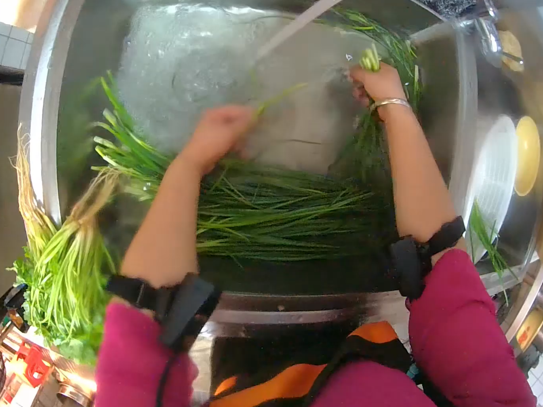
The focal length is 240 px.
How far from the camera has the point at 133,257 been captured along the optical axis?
21.1 centimetres

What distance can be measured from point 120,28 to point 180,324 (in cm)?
40.7

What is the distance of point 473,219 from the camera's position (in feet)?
1.472

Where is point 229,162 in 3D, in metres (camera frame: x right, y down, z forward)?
(-0.058, -0.058, 0.337)

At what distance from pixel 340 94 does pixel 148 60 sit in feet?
0.972

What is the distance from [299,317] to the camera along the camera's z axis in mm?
287

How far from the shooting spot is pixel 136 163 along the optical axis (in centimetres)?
30.7

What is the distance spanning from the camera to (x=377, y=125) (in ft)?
1.108

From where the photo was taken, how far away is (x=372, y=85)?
29.4cm

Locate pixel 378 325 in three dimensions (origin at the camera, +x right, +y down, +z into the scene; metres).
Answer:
(0.130, 0.145, 0.245)

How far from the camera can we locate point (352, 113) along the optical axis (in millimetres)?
372

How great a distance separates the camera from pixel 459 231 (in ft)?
0.790

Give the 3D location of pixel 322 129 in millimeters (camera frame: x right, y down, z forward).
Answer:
(83, -119, 375)

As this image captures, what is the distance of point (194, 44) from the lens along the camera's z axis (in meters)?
0.275
